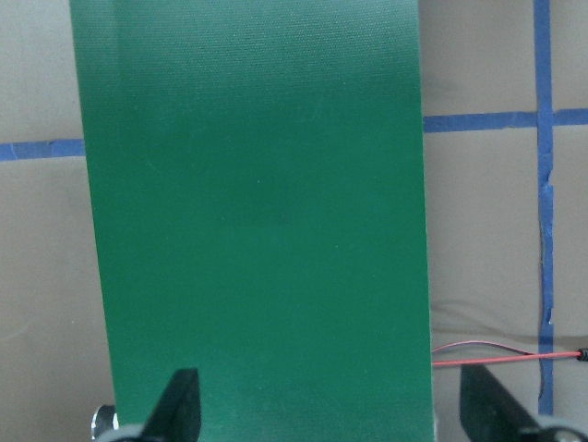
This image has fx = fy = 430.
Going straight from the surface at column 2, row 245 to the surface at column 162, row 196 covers 14.5 centimetres.
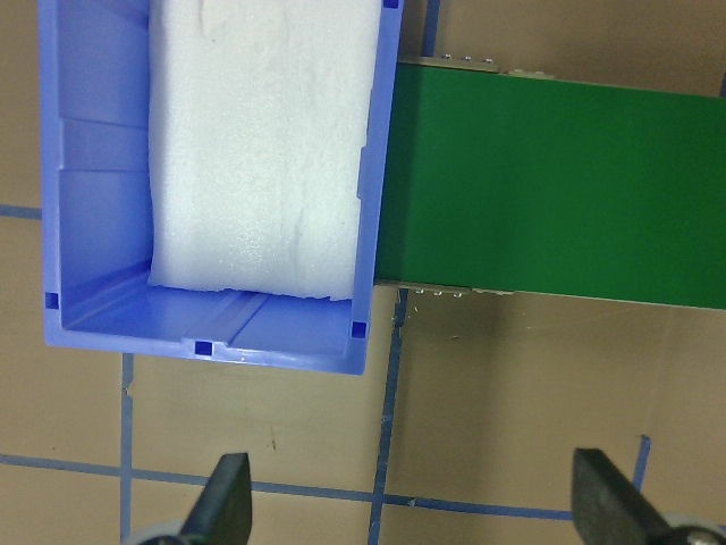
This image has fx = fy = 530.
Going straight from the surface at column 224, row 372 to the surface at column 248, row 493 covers 34.8 centimetres.
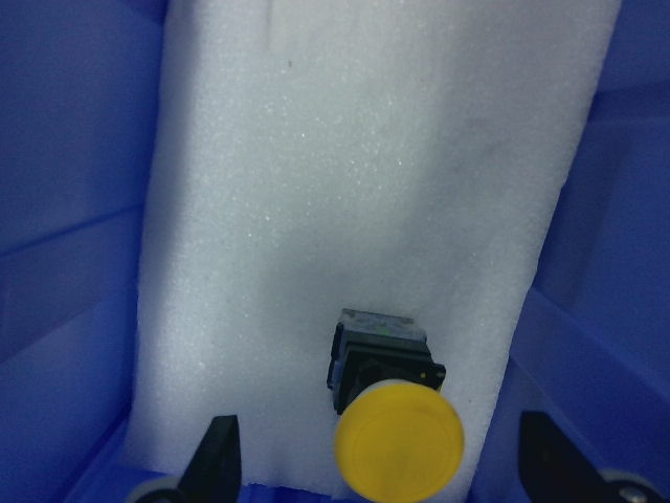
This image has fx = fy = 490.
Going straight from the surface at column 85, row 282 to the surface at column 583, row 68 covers 21.8 centimetres.
